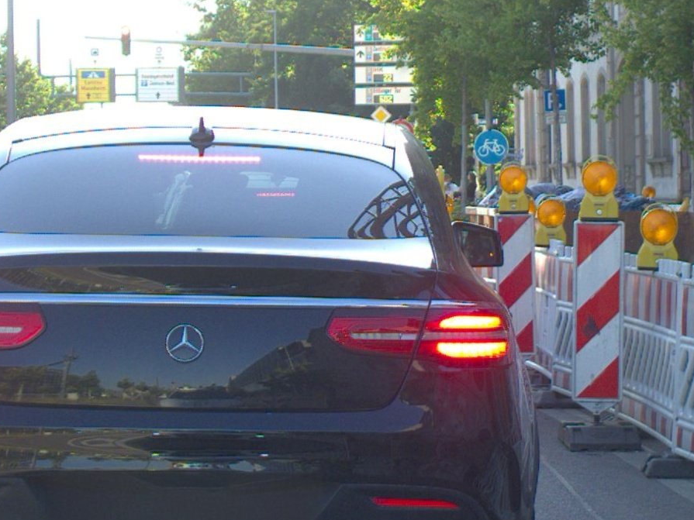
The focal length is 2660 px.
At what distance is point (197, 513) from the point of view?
696 centimetres

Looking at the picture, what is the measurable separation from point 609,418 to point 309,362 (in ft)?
34.8

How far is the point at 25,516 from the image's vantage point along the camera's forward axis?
7036 millimetres

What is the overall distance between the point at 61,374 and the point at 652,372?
8.85 metres

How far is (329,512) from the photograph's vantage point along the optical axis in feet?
22.9

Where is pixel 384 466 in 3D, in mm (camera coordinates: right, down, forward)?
(99, 539, 6988)

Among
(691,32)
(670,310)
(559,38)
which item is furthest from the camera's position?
(559,38)

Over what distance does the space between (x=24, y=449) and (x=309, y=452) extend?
75cm

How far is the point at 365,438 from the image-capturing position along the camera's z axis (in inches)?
278

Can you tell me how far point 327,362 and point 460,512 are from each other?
53 centimetres

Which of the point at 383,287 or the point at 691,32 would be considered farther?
the point at 691,32

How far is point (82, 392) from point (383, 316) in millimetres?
824

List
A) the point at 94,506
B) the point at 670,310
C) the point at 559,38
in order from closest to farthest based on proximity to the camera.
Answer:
the point at 94,506 < the point at 670,310 < the point at 559,38

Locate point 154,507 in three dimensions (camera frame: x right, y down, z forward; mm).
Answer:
(-506, 646, 7005)

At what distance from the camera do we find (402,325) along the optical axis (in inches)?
280

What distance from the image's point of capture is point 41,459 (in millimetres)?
6988

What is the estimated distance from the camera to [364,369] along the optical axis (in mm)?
7003

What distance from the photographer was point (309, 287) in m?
7.04

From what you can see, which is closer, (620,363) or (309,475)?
(309,475)

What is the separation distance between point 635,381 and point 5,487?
8.81 meters

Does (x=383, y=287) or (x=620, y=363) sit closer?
(x=383, y=287)

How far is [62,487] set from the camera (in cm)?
696

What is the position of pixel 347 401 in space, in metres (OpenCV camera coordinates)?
(0.00, 0.37, 7.03)
